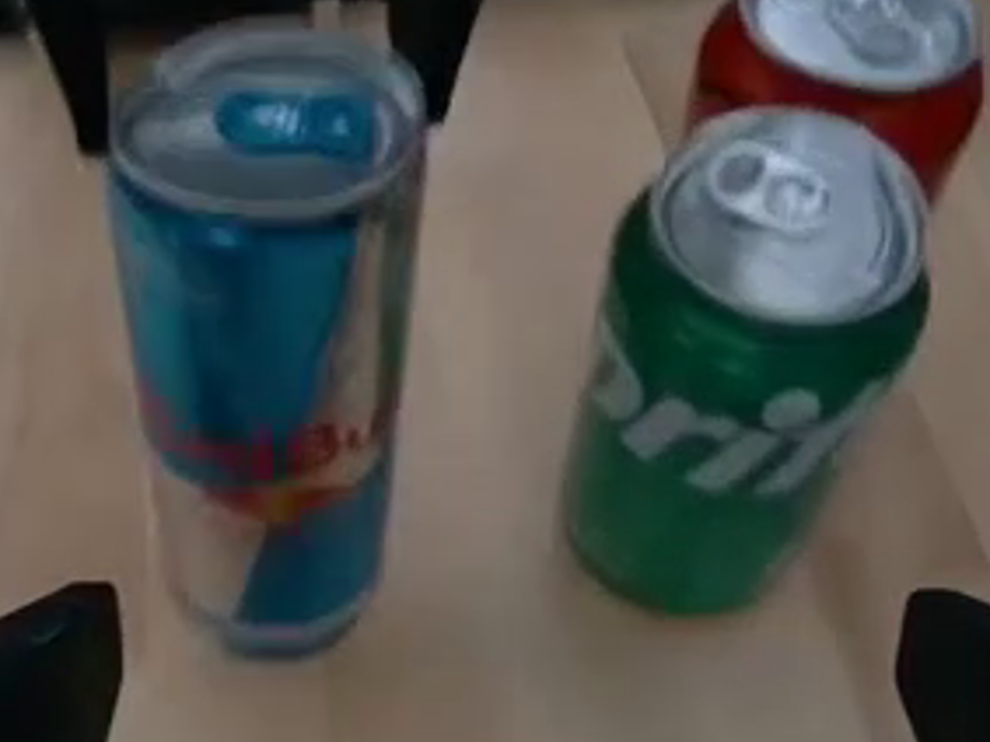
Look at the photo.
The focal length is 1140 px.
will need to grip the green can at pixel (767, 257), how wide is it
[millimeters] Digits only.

58

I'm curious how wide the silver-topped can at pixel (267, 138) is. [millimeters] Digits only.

49

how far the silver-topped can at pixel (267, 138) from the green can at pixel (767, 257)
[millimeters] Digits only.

96

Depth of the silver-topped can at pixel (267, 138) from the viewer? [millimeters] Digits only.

180

